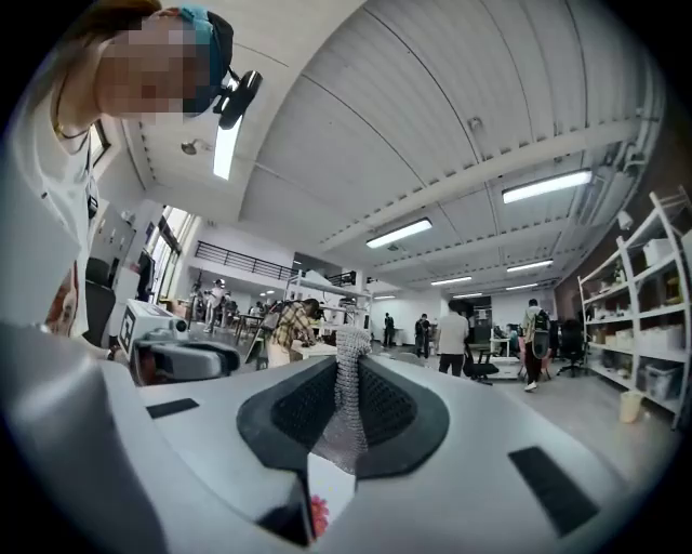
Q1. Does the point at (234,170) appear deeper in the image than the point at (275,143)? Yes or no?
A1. Yes.

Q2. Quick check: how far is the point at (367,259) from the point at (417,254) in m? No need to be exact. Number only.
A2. 1.4

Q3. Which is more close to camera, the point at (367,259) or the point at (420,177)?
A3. point at (420,177)

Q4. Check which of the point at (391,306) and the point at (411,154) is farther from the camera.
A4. point at (391,306)

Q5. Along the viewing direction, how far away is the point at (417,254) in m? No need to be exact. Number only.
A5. 4.1

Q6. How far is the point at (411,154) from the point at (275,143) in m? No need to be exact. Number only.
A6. 1.6

